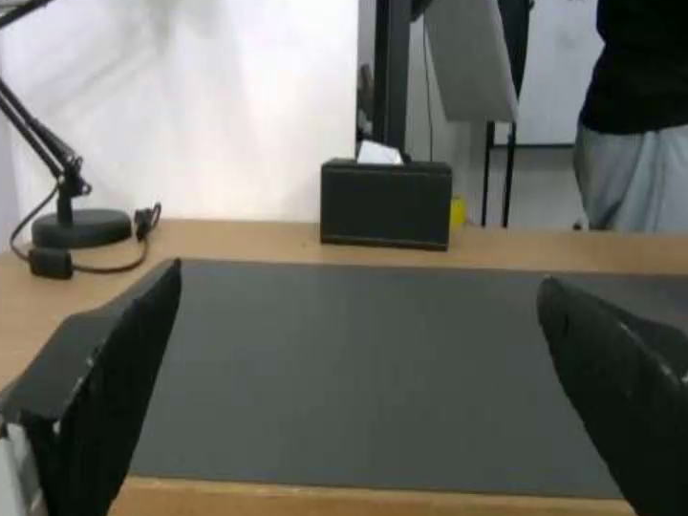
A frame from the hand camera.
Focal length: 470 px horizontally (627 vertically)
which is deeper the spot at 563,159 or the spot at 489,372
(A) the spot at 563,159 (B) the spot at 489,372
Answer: (A)
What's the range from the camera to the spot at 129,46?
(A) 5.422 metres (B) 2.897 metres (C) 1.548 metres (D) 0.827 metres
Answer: (D)
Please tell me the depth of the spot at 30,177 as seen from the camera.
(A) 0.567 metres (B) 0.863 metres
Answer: (B)
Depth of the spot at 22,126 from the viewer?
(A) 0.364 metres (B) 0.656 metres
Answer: (B)
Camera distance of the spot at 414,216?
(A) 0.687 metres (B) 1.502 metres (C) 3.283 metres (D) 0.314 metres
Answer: (A)
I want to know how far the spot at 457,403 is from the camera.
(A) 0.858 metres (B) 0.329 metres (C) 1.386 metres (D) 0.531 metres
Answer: (B)
